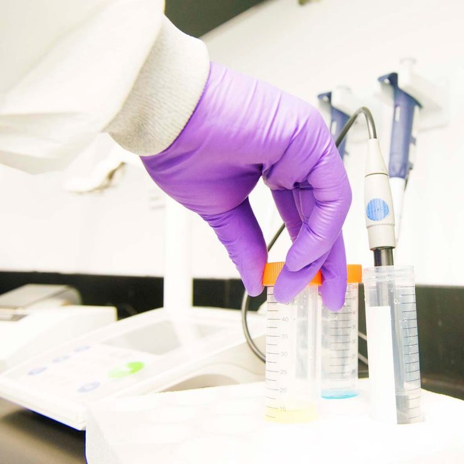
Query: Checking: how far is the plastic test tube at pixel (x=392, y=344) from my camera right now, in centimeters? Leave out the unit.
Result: 41
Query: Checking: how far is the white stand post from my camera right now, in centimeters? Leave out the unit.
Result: 70
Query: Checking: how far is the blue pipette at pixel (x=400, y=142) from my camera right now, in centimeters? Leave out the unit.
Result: 57
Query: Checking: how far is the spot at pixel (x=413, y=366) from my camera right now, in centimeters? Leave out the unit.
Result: 41
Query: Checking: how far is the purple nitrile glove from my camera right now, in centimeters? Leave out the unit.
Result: 41
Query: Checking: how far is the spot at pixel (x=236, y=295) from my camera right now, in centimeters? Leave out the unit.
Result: 76
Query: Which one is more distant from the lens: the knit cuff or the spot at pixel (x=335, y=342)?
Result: spot at pixel (x=335, y=342)
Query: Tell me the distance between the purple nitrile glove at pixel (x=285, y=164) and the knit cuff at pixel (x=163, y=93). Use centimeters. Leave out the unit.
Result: 8
